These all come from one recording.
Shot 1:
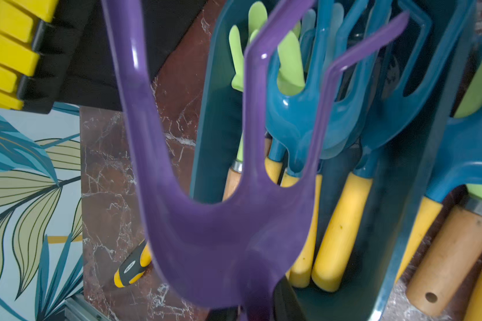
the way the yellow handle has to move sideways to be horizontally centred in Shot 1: left.
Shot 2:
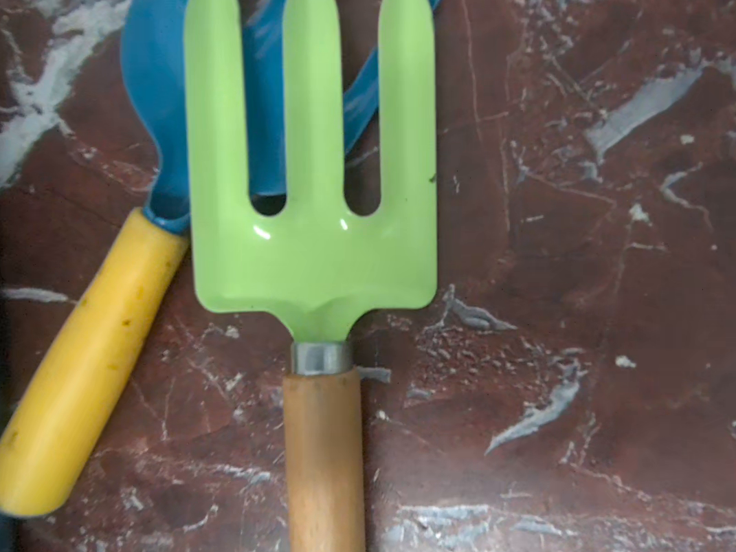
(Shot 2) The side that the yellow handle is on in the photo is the left.
